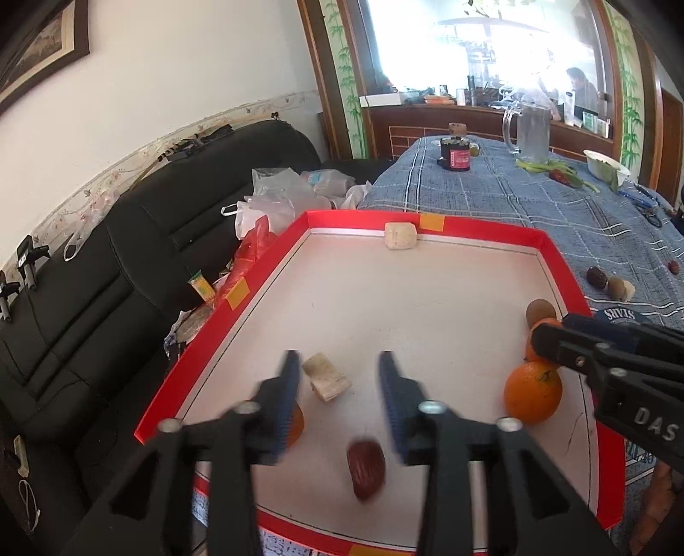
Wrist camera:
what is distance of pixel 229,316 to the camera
About 0.176 m

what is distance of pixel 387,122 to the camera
About 1.063 m

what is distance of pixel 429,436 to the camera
About 0.065 m

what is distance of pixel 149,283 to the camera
About 0.677 m

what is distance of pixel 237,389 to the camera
About 0.146 m

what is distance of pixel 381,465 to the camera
About 0.098 m

